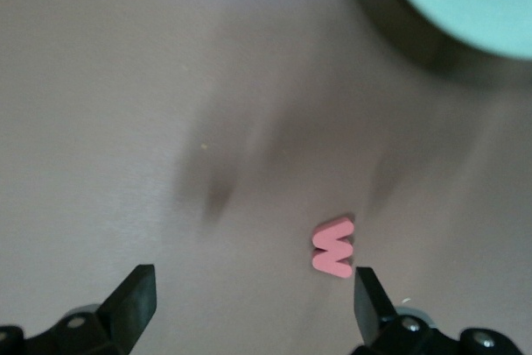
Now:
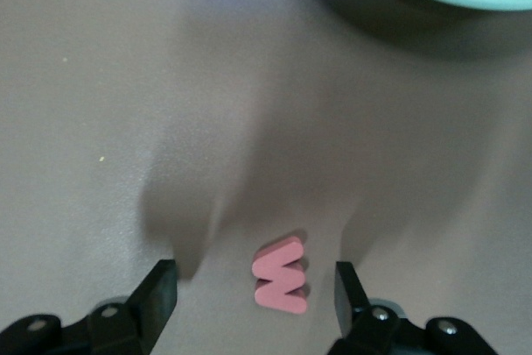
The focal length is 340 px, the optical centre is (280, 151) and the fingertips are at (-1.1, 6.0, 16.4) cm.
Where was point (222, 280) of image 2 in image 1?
[287, 247]
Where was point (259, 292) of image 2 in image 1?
[316, 258]
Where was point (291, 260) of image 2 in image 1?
[344, 235]
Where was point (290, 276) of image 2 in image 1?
[341, 248]
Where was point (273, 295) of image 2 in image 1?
[327, 262]
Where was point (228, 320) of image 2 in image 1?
[288, 279]
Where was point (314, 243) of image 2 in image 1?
[360, 224]
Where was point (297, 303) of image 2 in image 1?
[344, 269]
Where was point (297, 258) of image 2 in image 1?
[348, 234]
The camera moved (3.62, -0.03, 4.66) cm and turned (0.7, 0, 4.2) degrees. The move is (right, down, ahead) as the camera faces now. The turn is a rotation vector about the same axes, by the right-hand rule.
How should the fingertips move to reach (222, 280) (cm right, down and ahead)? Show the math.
In image 1: (287, 247)
Lens distortion: small
With the camera's turn undone = (287, 247) rotated by (-0.7, 0, -4.2) degrees = (294, 251)
Shift in x = 294 − 222 = 72 px
Pixels from centre = 294 − 280 = 14 px
Depth = (focal length × move right − pixels from centre × move ahead) ÷ shift = (340 × 3.62 − 14 × 4.66) ÷ 72 = (1230.8 − 65.24) ÷ 72 = 1165.56 ÷ 72 = 16.2 cm
Right of the camera = (x − centre x) × depth ÷ focal length = (222 − 280) × 16.2 ÷ 340 = -2.8 cm
Down from the camera = (y − centre y) × depth ÷ focal length = (280 − 151) × 16.2 ÷ 340 = 6.1 cm
Offset = (right, down, depth) − fingertips = (-2.8, 6.1, 16.2) − (-1.1, 6.0, 16.4) = (-1.7, 0.1, -0.2) cm
Between the fingers? yes
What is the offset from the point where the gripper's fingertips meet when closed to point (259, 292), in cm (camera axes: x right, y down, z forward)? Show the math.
In image 1: (316, 258)
Lens distortion: small
With the camera's turn undone = (316, 258) rotated by (-0.7, 0, -4.2) degrees = (324, 260)
Shift in x = 324 − 259 = 65 px
Pixels from centre = 324 − 280 = 44 px
Depth = (focal length × move right − pixels from centre × move ahead) ÷ shift = (340 × 3.62 − 44 × 4.66) ÷ 65 = (1230.8 − 205.04) ÷ 65 = 1025.76 ÷ 65 = 15.8 cm
Right of the camera = (x − centre x) × depth ÷ focal length = (259 − 280) × 15.8 ÷ 340 = -1.0 cm
Down from the camera = (y − centre y) × depth ÷ focal length = (292 − 151) × 15.8 ÷ 340 = 6.6 cm
Offset = (right, down, depth) − fingertips = (-1.0, 6.6, 15.8) − (-1.1, 6.0, 16.4) = (0.1, 0.6, -0.6) cm
Between the fingers? yes
